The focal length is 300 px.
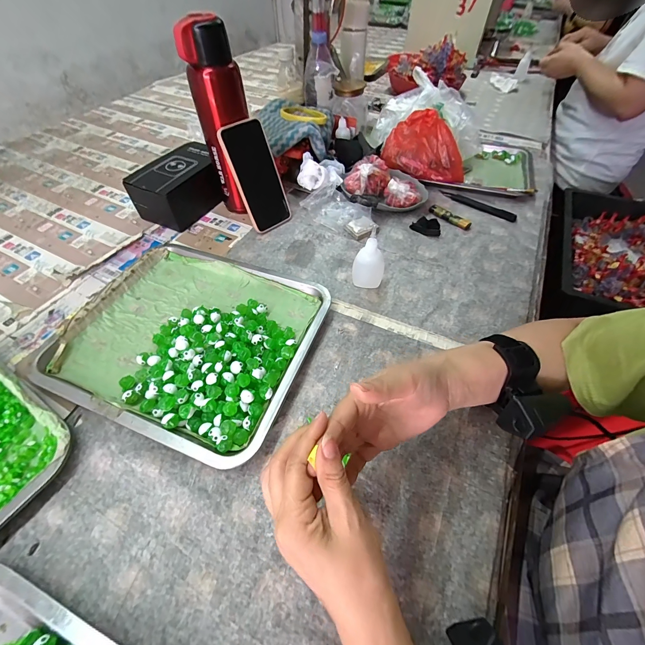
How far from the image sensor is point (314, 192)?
0.577 m

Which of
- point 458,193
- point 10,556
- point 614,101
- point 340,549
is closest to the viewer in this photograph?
point 340,549

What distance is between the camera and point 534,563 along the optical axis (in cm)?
29.4

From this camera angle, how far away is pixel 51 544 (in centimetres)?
26.8

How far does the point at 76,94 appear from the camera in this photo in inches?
61.14

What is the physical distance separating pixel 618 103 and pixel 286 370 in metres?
1.073

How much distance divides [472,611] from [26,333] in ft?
1.933

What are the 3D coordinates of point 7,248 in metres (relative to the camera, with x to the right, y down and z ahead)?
(-0.536, -0.126, 0.509)

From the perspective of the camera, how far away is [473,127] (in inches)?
25.00

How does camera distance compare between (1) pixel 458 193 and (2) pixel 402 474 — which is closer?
(2) pixel 402 474

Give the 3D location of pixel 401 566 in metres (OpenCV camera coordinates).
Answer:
(0.067, 0.209, 0.255)

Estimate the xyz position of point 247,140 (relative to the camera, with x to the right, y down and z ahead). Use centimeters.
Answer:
(-11.8, -28.5, 46.9)

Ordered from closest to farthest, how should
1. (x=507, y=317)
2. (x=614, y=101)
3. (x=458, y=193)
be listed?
1. (x=507, y=317)
2. (x=458, y=193)
3. (x=614, y=101)

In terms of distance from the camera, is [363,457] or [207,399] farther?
[207,399]

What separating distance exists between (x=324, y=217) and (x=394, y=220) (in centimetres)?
12.9

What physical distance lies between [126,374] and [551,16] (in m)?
2.353

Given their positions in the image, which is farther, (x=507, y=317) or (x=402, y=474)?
(x=507, y=317)

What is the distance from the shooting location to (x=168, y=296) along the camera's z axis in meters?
0.445

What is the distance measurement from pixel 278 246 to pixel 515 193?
0.455m

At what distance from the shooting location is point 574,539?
0.232m

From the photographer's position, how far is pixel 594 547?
0.216 metres

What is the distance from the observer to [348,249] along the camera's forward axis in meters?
0.504

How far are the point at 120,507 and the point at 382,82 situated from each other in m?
1.290
